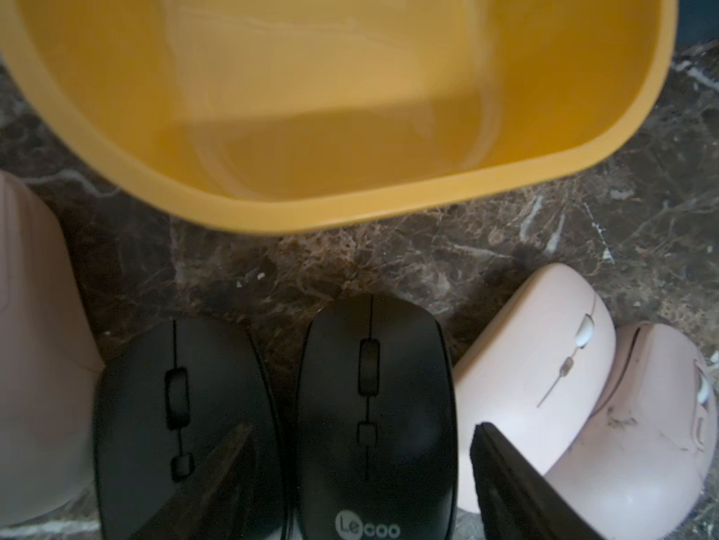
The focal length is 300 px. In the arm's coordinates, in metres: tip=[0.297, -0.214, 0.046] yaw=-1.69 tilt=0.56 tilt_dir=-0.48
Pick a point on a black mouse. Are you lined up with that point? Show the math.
Black mouse: pixel (376, 458)
Spot straight below the gripper: (361, 440)
Gap right in the picture ≈ 0.005 m
Gap up in the picture ≈ -0.004 m
Picture right, in the arm's axes = (cos(yaw), sin(yaw)) = (cos(-1.69), sin(-1.69)) = (-0.119, -0.993)
Picture up, in the arm's axes = (-sin(yaw), cos(yaw)) = (0.993, -0.119)
Move = gap right · picture right + gap up · picture up = 0.005 · (-0.119, -0.993) + (-0.004) · (0.993, -0.119) = (-0.005, -0.004) m
New position = tip + move = (0.297, -0.214) + (-0.005, -0.004) = (0.292, -0.218) m
Length of the move = √((-0.005)² + (-0.004)²) = 0.006 m
Lined up (within 0.02 m)? 0.006 < 0.02, so yes
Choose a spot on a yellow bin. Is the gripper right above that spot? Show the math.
Yellow bin: pixel (265, 115)
Spot straight below the gripper: (361, 440)
Gap right in the picture ≈ -0.034 m
Gap up in the picture ≈ 0.112 m
Picture right, in the arm's axes = (cos(yaw), sin(yaw)) = (cos(-1.69), sin(-1.69)) = (-0.119, -0.993)
Picture up, in the arm's axes = (-sin(yaw), cos(yaw)) = (0.993, -0.119)
Move = gap right · picture right + gap up · picture up = -0.034 · (-0.119, -0.993) + 0.112 · (0.993, -0.119) = (0.115, 0.020) m
New position = tip + move = (0.297, -0.214) + (0.115, 0.020) = (0.412, -0.194) m
Length of the move = √(0.115² + 0.020²) = 0.117 m
Lined up (within 0.02 m)? 0.117 ≥ 0.02, so no
